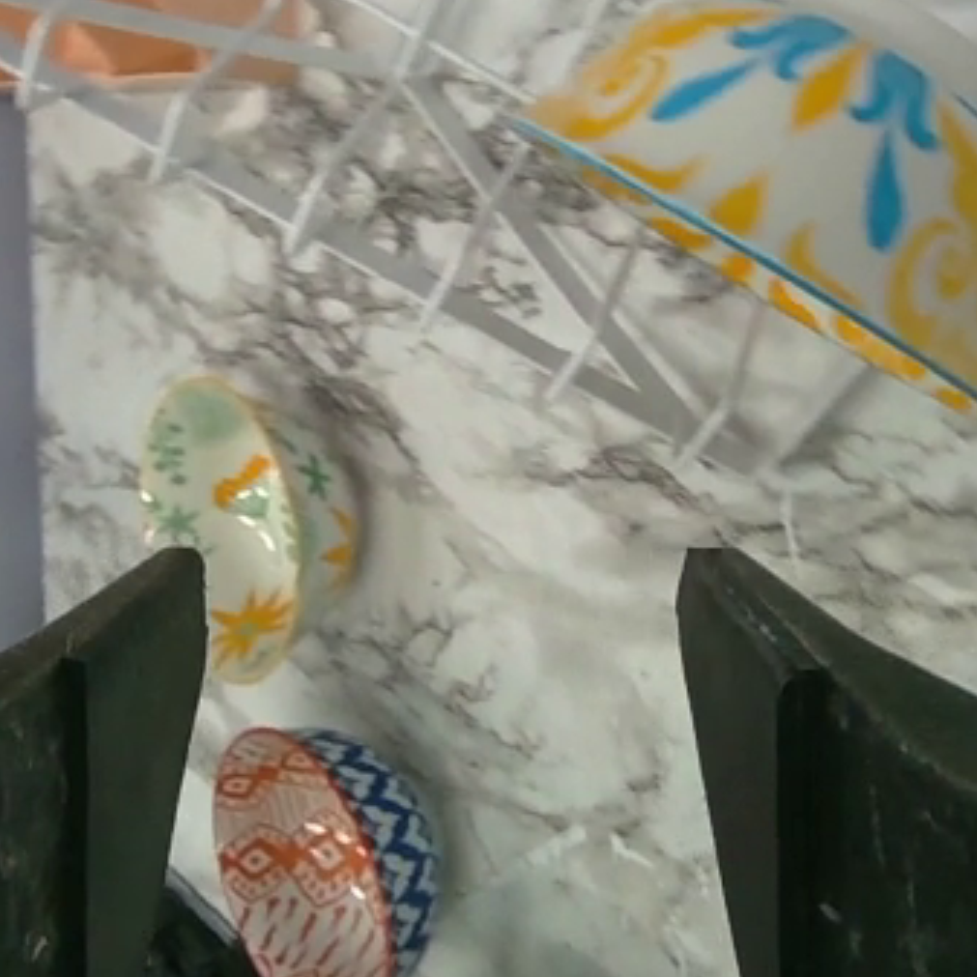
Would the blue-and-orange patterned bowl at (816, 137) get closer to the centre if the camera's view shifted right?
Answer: yes
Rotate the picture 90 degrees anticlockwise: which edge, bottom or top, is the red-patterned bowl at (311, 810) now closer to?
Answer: bottom
